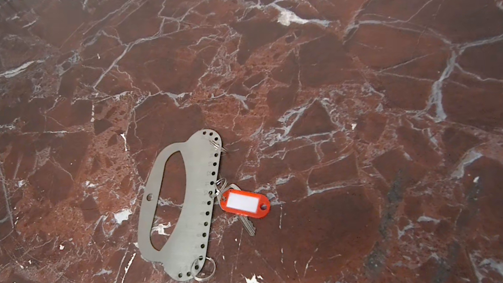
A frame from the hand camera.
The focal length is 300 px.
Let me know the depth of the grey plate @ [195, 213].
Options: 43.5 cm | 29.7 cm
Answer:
29.7 cm
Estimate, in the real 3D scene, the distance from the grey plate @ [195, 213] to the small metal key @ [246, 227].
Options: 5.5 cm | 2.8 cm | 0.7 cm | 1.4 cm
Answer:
5.5 cm
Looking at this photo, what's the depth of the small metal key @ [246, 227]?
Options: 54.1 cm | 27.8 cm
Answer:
27.8 cm
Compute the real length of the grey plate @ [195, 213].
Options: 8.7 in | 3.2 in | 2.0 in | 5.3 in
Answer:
5.3 in
